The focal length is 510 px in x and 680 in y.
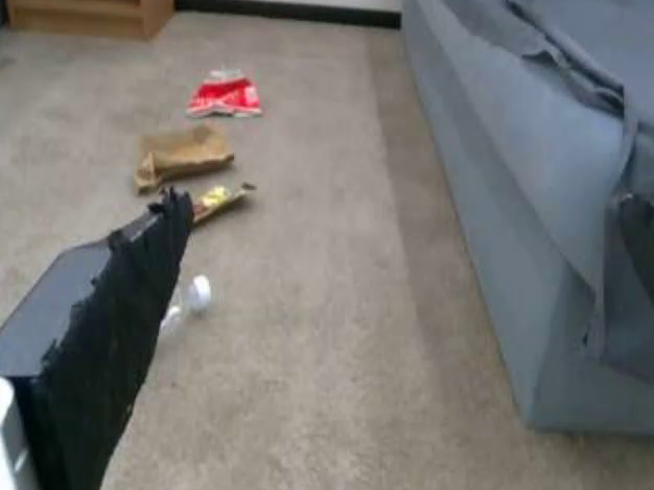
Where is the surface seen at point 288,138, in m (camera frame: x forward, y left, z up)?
(1.126, 0.083, 0.178)

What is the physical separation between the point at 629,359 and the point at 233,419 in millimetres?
420

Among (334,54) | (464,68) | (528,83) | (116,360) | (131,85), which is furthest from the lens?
(334,54)

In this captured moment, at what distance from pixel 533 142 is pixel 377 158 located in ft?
1.858

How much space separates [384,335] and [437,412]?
0.119 meters

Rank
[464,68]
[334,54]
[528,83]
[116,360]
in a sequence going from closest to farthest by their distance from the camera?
[116,360] < [528,83] < [464,68] < [334,54]

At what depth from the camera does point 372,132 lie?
1181 mm

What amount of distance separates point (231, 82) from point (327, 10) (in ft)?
2.439

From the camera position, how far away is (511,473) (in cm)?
56.0

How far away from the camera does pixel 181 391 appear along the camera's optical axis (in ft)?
2.039

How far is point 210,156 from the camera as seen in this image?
3.200ft

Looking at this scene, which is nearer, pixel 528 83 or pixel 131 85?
pixel 528 83

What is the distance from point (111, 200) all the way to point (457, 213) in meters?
0.617

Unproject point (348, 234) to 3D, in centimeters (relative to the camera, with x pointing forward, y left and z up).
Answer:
(87.5, -3.8, 1.4)

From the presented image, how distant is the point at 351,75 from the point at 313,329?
879 mm

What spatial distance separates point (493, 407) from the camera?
2.048 feet

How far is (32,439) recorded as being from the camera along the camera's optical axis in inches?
2.75

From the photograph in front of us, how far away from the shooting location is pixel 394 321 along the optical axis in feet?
2.390

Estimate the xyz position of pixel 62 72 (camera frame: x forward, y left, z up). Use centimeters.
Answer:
(131.3, 66.9, 33.0)

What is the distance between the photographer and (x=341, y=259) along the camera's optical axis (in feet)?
2.709

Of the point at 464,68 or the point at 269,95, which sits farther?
the point at 269,95

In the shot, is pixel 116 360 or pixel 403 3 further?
pixel 403 3

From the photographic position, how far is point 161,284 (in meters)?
0.104
